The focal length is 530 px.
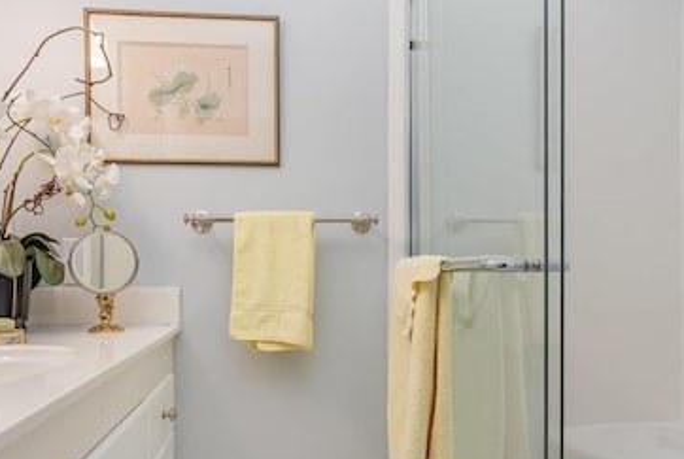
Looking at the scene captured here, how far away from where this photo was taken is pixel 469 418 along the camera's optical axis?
0.93 meters

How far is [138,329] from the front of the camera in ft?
4.14

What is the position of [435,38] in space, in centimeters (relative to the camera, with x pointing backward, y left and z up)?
(-128, -21, 43)

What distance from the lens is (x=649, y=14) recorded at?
1568mm

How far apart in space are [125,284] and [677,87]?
1.58m

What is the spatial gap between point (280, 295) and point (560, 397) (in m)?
0.77

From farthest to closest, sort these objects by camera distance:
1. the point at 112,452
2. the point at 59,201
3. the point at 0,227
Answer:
the point at 59,201 > the point at 0,227 > the point at 112,452

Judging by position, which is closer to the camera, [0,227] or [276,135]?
[0,227]

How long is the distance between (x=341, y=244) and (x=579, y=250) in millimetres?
647

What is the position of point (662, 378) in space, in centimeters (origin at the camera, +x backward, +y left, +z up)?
(-147, -88, -42)

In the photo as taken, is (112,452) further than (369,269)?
No

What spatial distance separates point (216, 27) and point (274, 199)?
19.0 inches

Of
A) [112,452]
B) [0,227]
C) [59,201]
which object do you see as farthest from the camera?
[59,201]

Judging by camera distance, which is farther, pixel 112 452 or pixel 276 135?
pixel 276 135

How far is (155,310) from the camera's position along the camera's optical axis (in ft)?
4.53

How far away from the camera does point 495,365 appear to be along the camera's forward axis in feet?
2.85

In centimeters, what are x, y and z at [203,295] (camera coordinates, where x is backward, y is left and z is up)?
(-142, 38, -18)

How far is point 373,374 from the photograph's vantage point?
4.74 ft

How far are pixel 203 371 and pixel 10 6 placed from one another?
1.08 meters

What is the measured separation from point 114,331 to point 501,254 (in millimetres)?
894

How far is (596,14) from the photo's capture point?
1.55 metres

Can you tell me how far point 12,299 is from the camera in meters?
1.12

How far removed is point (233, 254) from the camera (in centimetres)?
143
